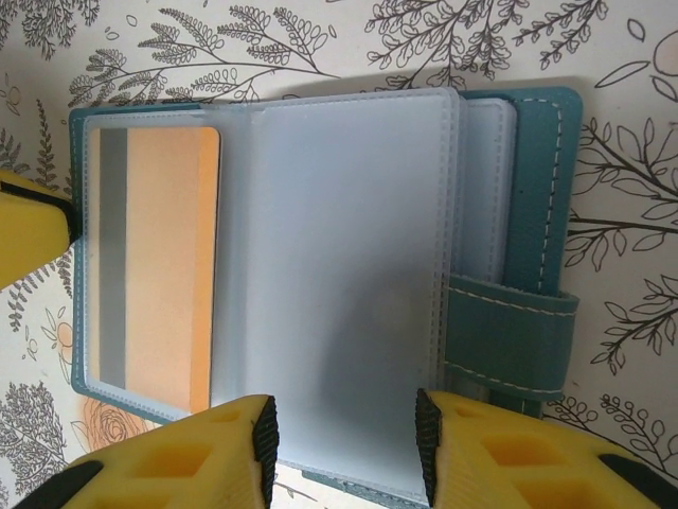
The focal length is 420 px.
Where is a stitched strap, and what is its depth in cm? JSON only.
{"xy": [510, 336], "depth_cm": 8.5}
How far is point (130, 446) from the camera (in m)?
0.07
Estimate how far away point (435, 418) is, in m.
0.08
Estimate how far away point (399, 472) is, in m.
0.10
